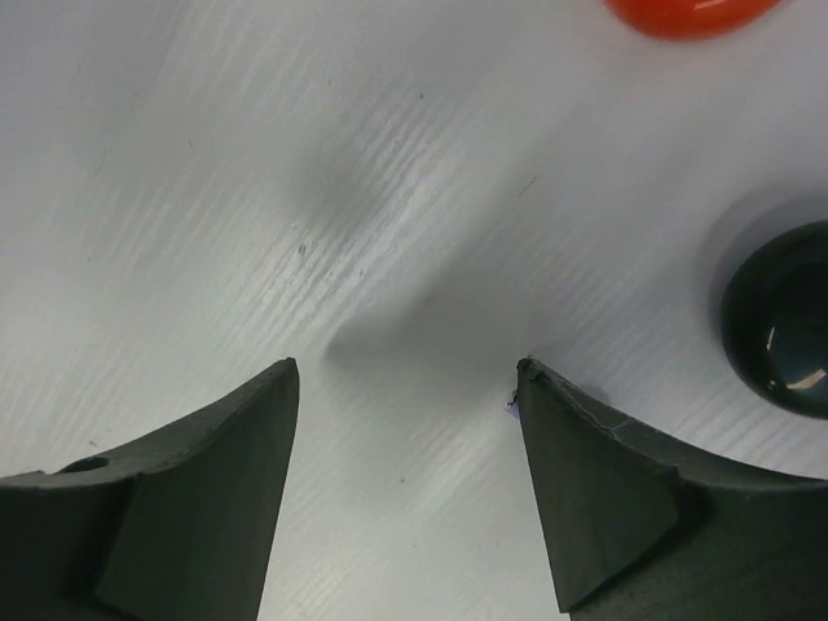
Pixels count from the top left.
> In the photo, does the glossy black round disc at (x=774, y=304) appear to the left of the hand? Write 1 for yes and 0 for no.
0
